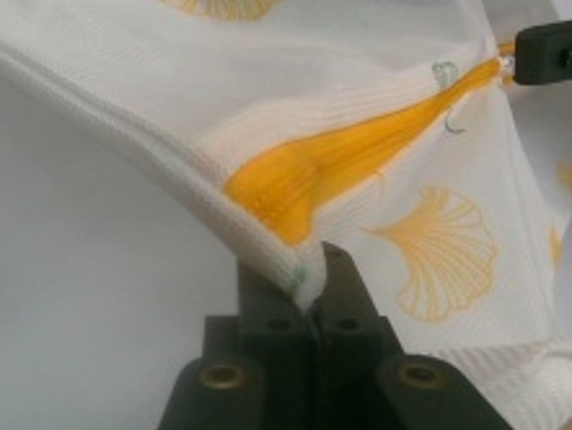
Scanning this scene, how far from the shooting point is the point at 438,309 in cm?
22.1

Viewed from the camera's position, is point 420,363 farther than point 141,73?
No

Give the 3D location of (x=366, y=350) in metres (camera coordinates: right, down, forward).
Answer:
(0.011, 0.019, 0.079)

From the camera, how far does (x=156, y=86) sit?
0.180m

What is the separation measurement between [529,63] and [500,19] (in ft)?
0.263

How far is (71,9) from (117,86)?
1.20 inches

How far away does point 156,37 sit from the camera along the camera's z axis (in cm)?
19.2

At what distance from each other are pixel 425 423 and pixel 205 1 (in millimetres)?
185

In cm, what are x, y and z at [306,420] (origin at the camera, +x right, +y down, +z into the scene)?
(0.3, 3.1, 8.2)

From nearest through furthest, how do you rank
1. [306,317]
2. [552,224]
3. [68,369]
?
[306,317] → [68,369] → [552,224]

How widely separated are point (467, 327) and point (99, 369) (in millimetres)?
144

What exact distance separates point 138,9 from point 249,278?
129mm

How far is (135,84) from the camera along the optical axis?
17.7 cm

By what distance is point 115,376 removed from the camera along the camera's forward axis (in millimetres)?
162

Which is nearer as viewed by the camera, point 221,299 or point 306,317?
point 306,317

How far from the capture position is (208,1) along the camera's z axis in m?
0.210

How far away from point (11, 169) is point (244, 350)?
0.118 m

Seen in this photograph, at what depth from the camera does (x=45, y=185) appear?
16.8 centimetres

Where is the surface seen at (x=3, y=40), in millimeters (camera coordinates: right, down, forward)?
(-79, -49, 153)

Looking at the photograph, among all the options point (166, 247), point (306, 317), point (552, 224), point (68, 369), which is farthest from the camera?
point (552, 224)

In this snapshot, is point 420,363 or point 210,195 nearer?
point 420,363

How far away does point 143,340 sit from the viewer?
0.172 metres

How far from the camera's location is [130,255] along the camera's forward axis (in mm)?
178
